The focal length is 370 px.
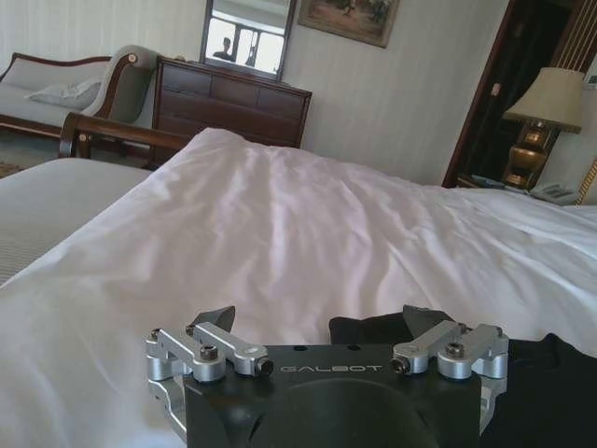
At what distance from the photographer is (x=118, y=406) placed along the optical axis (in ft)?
0.775

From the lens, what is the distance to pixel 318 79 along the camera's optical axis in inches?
128.26

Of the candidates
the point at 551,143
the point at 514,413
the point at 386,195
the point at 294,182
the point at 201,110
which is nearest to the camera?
the point at 514,413

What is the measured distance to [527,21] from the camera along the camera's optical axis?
10.042ft

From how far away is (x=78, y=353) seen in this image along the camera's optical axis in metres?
0.254

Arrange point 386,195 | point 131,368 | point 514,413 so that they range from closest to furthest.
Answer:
point 131,368
point 514,413
point 386,195

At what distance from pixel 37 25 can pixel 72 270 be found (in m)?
3.509

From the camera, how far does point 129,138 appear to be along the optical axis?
1.421 metres

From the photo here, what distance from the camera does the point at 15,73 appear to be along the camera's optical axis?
283.7 centimetres

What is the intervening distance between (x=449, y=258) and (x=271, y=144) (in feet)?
7.918

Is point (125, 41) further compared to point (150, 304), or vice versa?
point (125, 41)

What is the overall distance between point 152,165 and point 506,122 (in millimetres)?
3096

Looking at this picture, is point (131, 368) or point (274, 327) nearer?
point (131, 368)

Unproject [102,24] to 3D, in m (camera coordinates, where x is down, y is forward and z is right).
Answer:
(-1.626, 2.916, -1.576)

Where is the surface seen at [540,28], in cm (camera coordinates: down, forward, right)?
(-166.3, 304.1, 199.5)

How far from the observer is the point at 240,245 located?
21.10 inches

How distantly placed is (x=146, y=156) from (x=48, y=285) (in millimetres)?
3248

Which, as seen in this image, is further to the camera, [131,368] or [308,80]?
[308,80]

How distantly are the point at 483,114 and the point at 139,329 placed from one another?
371.7cm

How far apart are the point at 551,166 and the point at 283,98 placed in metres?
1.931

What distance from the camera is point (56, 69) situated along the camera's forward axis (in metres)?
2.828

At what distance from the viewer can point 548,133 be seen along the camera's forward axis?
2.321 m

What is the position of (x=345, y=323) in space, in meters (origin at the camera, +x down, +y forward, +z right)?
(0.102, 0.397, 0.049)
